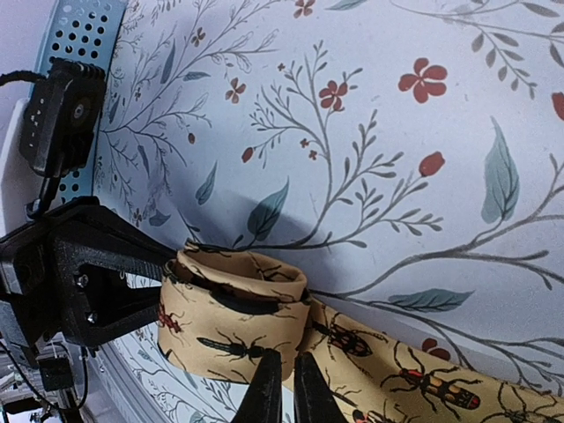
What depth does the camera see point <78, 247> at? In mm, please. 112
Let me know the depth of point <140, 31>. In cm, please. 22.9
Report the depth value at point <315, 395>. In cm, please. 6.6
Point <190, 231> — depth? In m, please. 0.170
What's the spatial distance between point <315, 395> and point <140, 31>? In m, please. 0.306
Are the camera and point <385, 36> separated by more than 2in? yes
